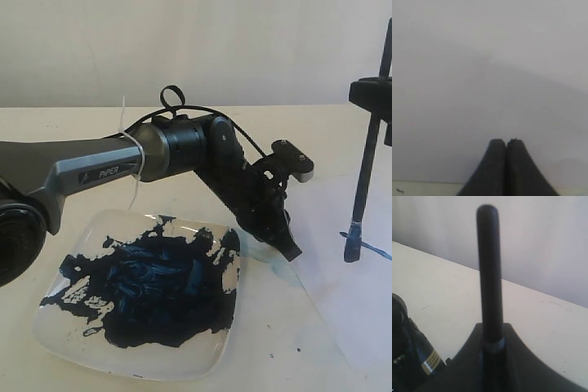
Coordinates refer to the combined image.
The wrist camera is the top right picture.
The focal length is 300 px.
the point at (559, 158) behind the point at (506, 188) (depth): 4.8 cm
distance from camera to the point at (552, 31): 15.7 cm
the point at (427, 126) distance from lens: 14.2 cm
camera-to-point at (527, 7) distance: 15.9 cm
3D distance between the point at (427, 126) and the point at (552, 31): 8.0 cm
